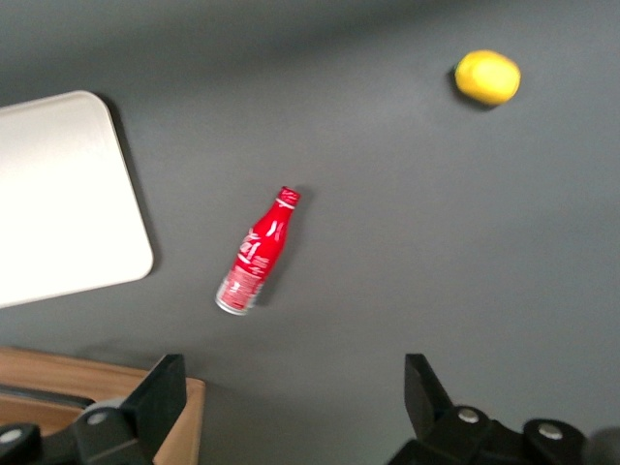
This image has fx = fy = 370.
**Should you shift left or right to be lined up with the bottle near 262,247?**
left

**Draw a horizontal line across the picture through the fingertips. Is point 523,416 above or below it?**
below

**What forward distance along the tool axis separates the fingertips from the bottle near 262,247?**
about 0.33 metres

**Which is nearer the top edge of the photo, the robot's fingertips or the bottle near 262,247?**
the bottle near 262,247

